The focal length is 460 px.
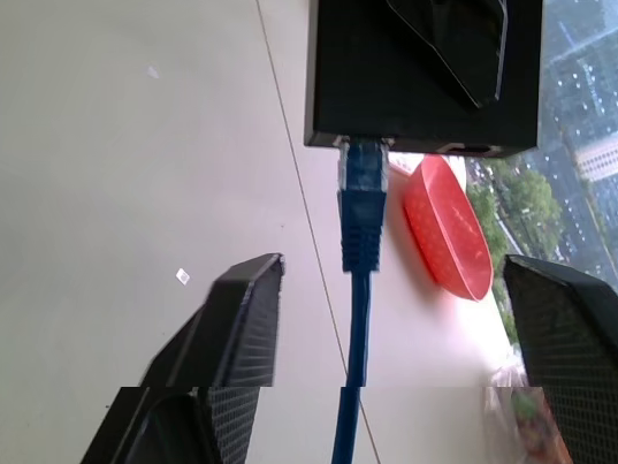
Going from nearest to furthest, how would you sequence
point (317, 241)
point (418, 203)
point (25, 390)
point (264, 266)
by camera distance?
point (264, 266) → point (25, 390) → point (317, 241) → point (418, 203)

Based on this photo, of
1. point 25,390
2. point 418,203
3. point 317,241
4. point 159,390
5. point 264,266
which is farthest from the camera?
point 418,203

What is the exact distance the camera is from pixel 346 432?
3.77 inches

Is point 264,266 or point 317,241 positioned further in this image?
point 317,241

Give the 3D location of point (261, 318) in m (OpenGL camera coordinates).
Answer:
(-0.009, -0.016, -0.083)

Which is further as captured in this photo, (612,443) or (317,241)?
(317,241)

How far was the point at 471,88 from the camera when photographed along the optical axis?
3.85 inches

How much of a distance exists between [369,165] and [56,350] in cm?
13.6

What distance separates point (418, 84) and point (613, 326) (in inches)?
2.36

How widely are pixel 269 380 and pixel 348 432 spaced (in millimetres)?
22

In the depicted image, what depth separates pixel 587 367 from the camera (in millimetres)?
69

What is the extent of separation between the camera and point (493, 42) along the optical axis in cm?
9.6

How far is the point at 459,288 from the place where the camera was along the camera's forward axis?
1.618ft

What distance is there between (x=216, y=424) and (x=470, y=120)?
8.1 cm

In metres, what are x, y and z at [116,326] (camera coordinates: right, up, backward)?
(-0.079, -0.039, -0.186)

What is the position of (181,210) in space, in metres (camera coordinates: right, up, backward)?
(-0.069, 0.012, -0.247)

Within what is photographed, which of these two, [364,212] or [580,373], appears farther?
[364,212]

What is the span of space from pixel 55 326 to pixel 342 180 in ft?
0.43

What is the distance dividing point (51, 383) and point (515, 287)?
0.15m

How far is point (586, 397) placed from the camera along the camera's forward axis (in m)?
0.07

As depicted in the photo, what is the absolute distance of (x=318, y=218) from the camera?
14.42 inches

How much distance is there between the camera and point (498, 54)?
9.6 cm

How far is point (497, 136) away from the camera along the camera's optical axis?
0.10m
